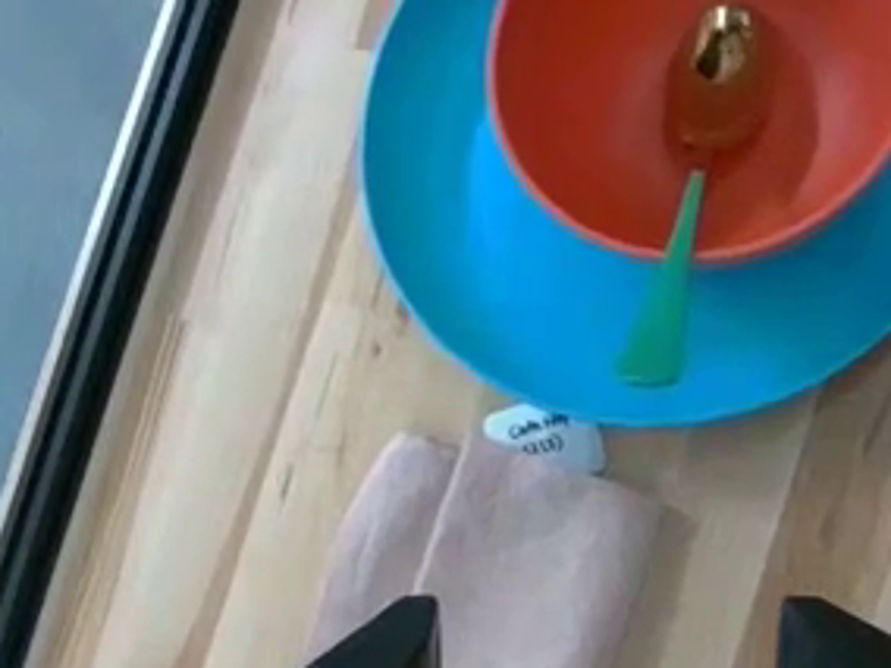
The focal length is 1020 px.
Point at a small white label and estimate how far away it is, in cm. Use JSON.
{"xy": [560, 437], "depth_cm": 42.2}
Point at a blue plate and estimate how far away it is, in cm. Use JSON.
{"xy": [522, 296], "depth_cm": 42.8}
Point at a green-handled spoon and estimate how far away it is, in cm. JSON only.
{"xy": [720, 86], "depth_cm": 39.3}
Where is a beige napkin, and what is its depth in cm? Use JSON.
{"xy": [538, 531], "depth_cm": 41.1}
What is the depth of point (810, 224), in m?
0.331
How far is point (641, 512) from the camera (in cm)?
40.3
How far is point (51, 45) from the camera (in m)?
1.665
